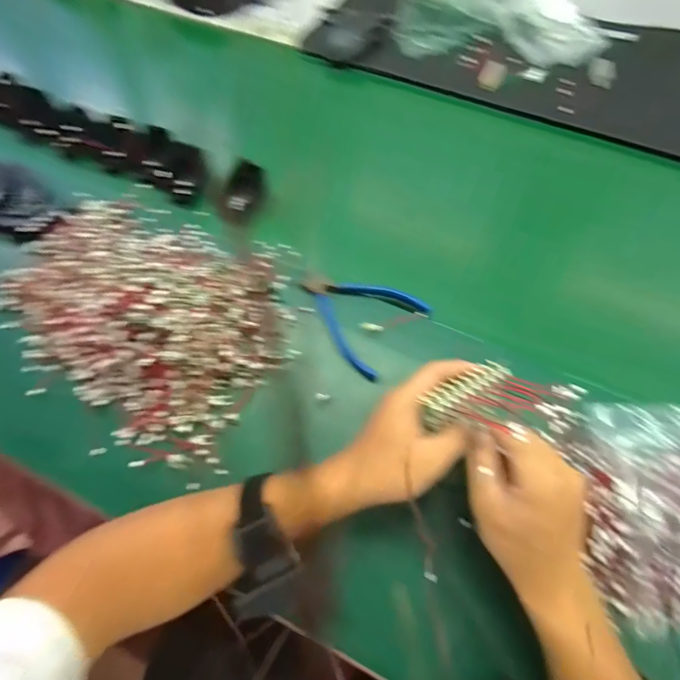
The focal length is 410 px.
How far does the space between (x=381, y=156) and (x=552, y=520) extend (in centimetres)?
86.6

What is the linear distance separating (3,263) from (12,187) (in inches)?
4.21

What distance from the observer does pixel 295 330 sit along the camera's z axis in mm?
449

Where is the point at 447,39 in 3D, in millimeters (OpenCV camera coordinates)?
(181, -497, 659)

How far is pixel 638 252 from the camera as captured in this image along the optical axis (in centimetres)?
77.2

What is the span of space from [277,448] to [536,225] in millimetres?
809

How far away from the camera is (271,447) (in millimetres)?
379

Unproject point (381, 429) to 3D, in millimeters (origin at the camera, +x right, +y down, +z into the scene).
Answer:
(33, 68, 309)

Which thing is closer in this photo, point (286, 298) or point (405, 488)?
point (405, 488)

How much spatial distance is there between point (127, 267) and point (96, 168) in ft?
0.917

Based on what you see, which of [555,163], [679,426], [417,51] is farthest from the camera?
[555,163]

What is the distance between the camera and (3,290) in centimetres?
45.4

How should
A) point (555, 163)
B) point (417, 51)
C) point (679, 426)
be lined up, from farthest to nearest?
point (555, 163) → point (417, 51) → point (679, 426)

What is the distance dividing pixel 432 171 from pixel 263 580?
0.902 meters

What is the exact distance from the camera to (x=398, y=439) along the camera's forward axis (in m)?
0.304

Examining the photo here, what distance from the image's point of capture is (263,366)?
403mm

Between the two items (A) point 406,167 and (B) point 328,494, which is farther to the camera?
(A) point 406,167

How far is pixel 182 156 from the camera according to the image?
564mm

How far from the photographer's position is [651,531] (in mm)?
308

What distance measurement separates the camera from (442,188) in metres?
0.955

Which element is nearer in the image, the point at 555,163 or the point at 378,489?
the point at 378,489

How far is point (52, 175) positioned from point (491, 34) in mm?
693

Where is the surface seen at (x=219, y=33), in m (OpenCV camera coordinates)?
(-0.228, -0.588, 0.788)
